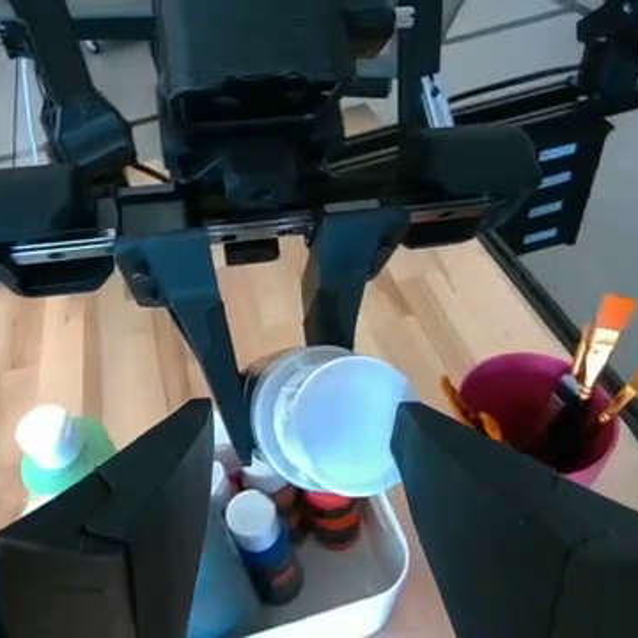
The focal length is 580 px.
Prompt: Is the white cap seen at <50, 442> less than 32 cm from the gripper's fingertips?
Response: yes

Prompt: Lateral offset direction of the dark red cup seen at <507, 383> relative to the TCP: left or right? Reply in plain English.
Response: The answer is right.

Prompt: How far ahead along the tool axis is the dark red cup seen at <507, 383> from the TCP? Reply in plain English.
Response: 19.2 cm along the approach axis.

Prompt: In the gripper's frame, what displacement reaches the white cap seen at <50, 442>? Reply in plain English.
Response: It's 11.1 cm left, 9.6 cm down and 14.9 cm forward in the gripper's frame.

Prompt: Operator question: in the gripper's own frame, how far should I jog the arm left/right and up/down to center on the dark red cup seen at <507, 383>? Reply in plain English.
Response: It's 13.0 cm right and 8.4 cm down.

